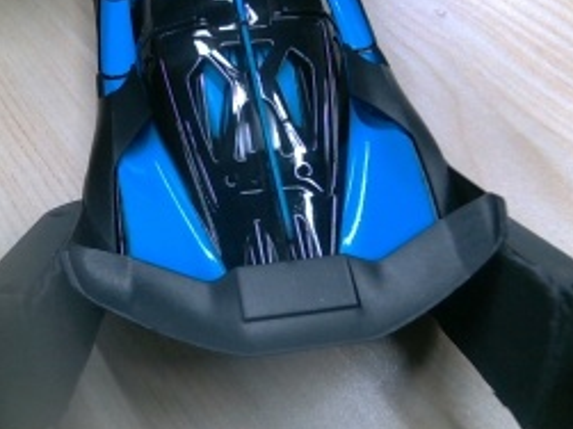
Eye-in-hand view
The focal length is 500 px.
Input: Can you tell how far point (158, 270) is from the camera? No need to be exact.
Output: 7 cm.
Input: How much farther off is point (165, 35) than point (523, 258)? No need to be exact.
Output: 2 cm.
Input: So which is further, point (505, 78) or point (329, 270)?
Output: Point (505, 78).
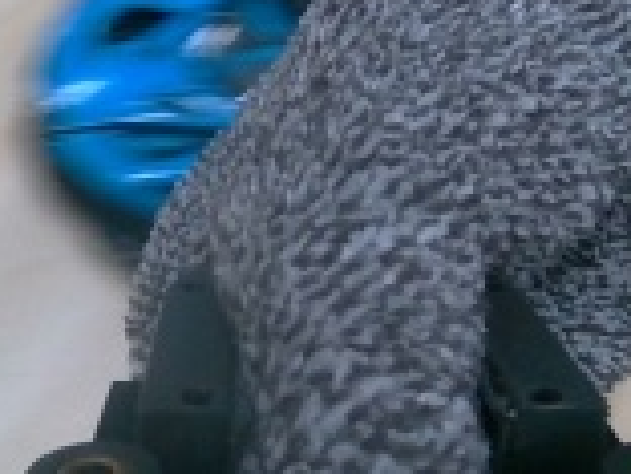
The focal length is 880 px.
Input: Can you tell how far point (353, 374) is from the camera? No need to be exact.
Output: 7 cm.
